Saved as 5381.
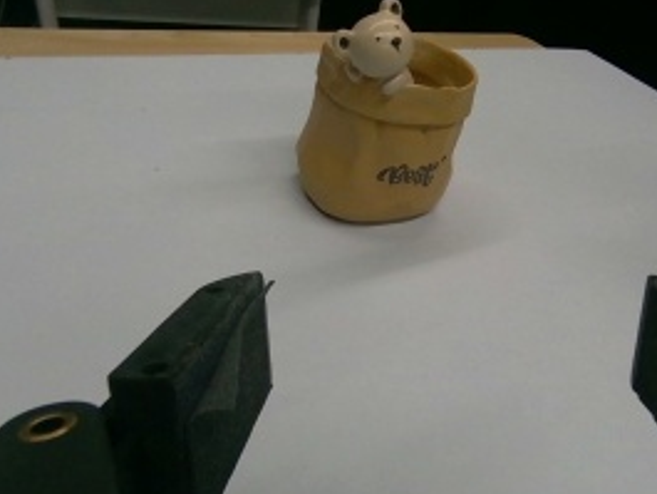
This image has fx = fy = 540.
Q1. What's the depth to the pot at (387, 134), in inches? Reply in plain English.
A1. 9.9 inches.

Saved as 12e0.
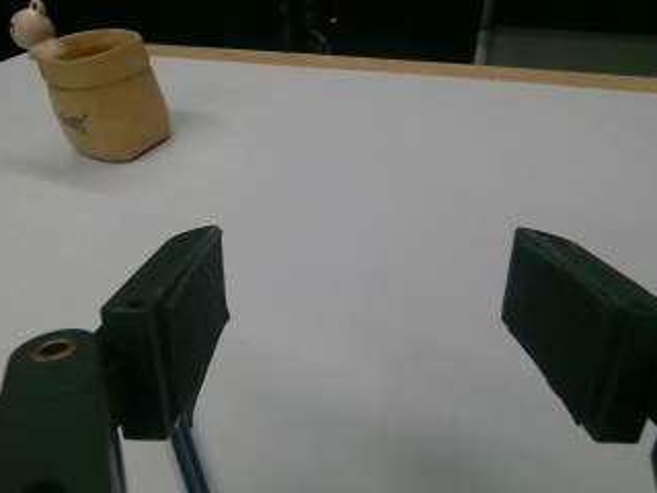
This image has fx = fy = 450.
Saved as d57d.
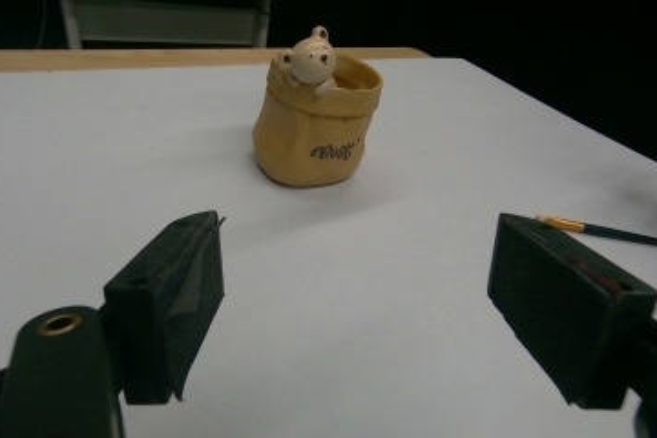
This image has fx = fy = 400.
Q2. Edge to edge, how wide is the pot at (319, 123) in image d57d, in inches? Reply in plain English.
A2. 2.9 inches wide.

